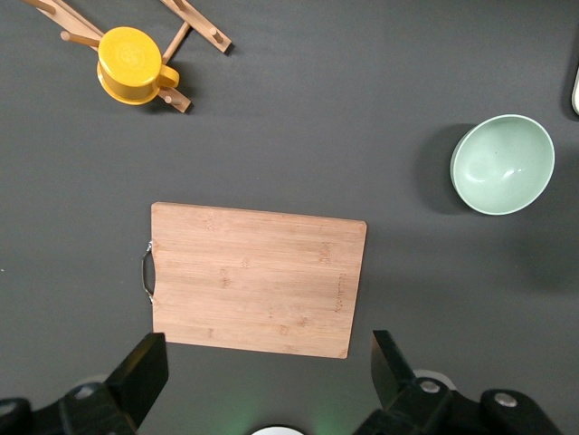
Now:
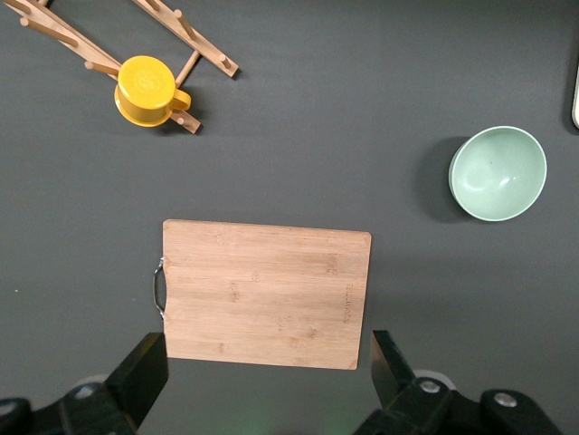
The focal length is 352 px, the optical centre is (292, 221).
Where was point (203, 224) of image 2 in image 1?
[192, 208]
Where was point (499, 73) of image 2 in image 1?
[511, 56]
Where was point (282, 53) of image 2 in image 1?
[279, 27]
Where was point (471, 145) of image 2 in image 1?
[476, 133]
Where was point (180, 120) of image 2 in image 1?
[167, 99]
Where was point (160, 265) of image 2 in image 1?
[149, 249]
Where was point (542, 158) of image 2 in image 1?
[550, 149]
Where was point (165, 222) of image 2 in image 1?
[153, 205]
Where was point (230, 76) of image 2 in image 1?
[222, 51]
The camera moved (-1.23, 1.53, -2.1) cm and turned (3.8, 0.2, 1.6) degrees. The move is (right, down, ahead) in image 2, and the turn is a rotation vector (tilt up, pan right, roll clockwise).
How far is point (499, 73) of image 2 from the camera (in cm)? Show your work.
Match in image 1: (511, 56)
Lens distortion: small
Corrected for the turn = (511, 56) rotated by (-3.8, -0.2, -1.6) degrees = (499, 78)
Shift in y = 78 - 73 = 5 px, too small to triangulate
Depth: about 52.5 cm
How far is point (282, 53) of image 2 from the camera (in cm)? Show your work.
Match in image 1: (279, 27)
Lens distortion: small
Corrected for the turn = (279, 27) rotated by (-3.8, -0.2, -1.6) degrees = (273, 57)
Shift in x = 273 - 282 = -9 px, too small to triangulate
Depth: about 52.3 cm
